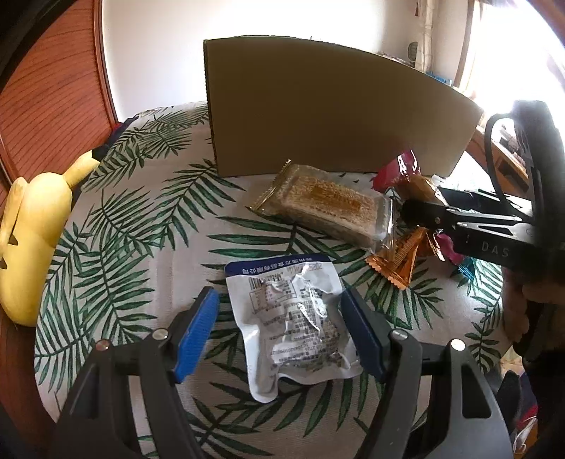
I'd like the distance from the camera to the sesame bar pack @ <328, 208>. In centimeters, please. Roughly 14.8 cm.
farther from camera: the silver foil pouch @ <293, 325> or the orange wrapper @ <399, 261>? The orange wrapper.
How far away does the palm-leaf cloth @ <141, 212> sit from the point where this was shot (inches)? Roughly 6.2 in.
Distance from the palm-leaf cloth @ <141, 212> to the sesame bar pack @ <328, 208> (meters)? Roughly 0.153 m.
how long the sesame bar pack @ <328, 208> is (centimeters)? Roughly 9.3 cm.
